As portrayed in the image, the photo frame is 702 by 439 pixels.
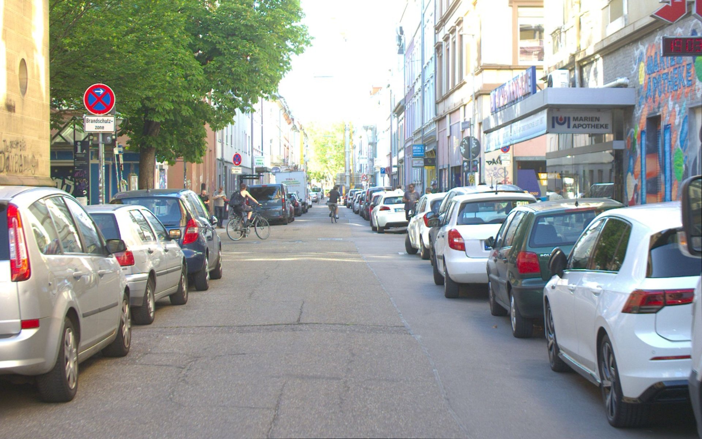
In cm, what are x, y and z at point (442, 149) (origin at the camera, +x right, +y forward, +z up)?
(509, 6792, 354)

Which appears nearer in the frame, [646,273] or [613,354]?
[646,273]

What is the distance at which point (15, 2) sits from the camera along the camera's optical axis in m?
24.3

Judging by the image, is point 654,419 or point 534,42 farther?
point 534,42

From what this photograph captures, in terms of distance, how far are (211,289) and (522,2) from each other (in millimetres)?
28556

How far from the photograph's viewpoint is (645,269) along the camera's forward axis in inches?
317

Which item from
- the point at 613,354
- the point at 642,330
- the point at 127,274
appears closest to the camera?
the point at 642,330

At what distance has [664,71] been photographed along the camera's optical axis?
21852 millimetres

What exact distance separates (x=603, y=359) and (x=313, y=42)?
36.5 meters

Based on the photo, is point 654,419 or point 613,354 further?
point 613,354

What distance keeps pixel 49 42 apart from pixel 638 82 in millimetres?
12535

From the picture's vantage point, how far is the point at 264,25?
40690mm

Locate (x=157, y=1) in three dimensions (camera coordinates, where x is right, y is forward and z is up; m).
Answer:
(-5.20, 34.13, 5.78)

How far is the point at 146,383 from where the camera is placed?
995 cm

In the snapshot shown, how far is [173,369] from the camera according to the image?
35.0ft

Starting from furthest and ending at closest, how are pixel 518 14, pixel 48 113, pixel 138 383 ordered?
pixel 518 14, pixel 48 113, pixel 138 383

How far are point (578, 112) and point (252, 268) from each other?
692 cm

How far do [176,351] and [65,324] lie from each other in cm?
351

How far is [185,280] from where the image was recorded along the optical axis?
53.7 ft

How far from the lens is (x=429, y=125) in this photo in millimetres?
77117

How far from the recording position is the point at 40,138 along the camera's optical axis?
86.6 feet

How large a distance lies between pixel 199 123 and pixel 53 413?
37890 mm

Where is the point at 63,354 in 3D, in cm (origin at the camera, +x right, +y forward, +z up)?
(-199, 874, -97)
